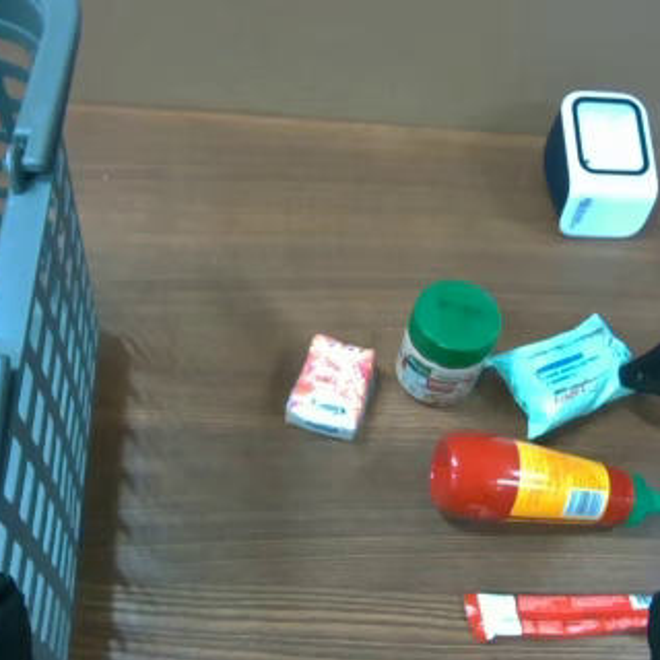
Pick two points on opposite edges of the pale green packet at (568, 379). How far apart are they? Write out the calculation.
True span ≈ 6.6 cm
Edges: (550, 339), (584, 412)
Apparent span = √((584 − 550)² + (412 − 339)²) = 81 px
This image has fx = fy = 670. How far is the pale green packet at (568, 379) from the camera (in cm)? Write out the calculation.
Distance = focal length × true span / apparent span = 670 × 6.6 / 81 = 54.6 cm
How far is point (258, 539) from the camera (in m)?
0.475
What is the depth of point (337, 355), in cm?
52.8
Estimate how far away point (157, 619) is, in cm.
43.9
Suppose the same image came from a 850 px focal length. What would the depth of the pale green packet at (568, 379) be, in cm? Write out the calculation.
Distance = focal length × true span / apparent span = 850 × 6.6 / 81 = 69.3 cm
